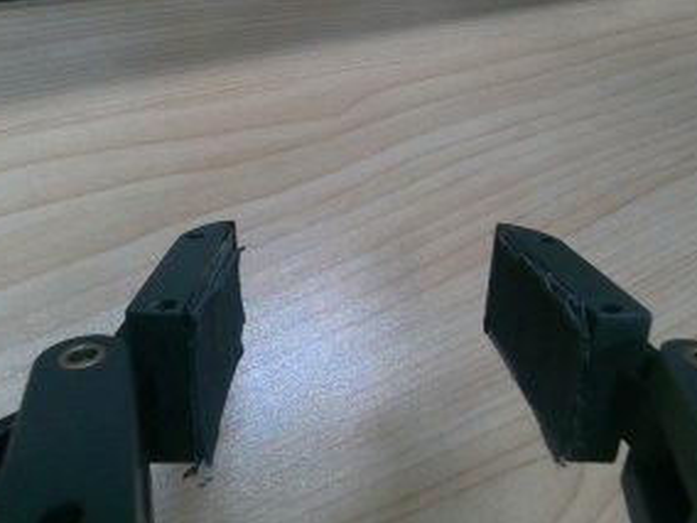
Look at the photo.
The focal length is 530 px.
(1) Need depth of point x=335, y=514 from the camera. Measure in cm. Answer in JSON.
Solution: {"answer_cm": 11.1}
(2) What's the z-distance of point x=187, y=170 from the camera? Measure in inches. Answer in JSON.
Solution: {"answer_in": 5.8}
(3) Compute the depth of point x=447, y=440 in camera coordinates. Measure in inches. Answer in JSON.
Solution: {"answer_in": 4.9}
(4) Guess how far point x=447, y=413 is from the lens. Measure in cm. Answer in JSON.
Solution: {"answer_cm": 12.9}
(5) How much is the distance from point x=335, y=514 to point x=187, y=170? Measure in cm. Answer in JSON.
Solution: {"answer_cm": 9.7}
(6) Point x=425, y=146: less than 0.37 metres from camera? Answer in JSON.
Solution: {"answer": true}
